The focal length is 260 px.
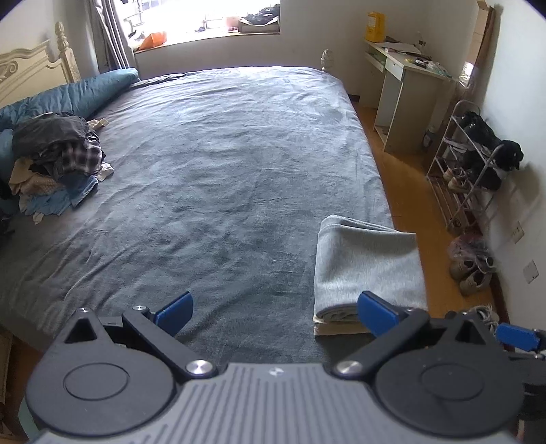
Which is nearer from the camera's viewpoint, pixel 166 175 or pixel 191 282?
pixel 191 282

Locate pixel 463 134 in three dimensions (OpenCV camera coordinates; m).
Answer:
(1.172, -0.613, 1.185)

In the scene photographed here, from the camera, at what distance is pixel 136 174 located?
77.6 centimetres

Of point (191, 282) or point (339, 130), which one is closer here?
point (191, 282)

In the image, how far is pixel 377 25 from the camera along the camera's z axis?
52.98 inches

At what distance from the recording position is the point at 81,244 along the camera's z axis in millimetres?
606

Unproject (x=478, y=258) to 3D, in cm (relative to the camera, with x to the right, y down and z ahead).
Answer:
(103.2, 13.2, 99.3)

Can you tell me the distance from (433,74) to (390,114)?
1.633 ft

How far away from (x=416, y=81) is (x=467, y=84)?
0.35 metres

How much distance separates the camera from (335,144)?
85.3cm

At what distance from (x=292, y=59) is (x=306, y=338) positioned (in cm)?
222.9

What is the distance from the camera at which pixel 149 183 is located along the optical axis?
2.431 feet

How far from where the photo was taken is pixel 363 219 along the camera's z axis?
25.76 inches

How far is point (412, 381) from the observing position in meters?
0.05

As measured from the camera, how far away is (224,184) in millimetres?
724

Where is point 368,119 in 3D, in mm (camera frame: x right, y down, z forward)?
(795, -983, 1955)

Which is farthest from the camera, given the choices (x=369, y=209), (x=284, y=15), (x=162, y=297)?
(x=284, y=15)

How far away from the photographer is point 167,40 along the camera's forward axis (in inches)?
74.45

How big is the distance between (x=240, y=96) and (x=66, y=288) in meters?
1.07

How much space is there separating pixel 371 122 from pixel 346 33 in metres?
0.83

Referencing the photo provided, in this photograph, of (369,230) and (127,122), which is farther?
(127,122)

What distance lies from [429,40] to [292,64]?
4.013ft

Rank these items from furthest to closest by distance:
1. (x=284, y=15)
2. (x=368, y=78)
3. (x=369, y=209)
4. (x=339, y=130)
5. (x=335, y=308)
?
(x=368, y=78) > (x=284, y=15) > (x=339, y=130) > (x=369, y=209) > (x=335, y=308)
